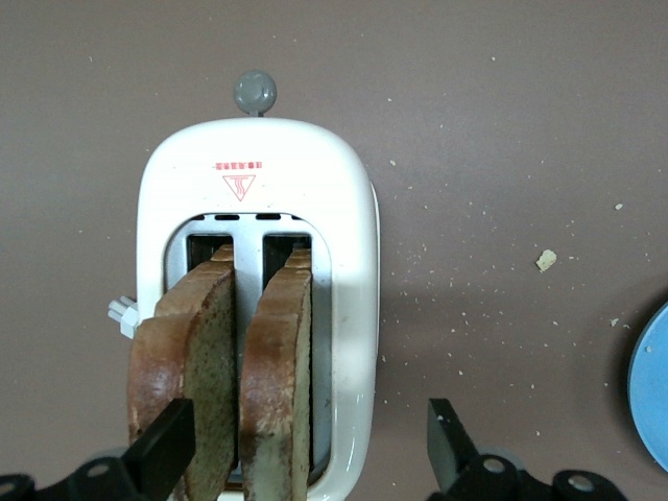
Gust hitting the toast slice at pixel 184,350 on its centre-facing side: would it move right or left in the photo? left
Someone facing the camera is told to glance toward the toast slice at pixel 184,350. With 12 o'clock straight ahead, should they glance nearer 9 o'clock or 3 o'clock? 3 o'clock
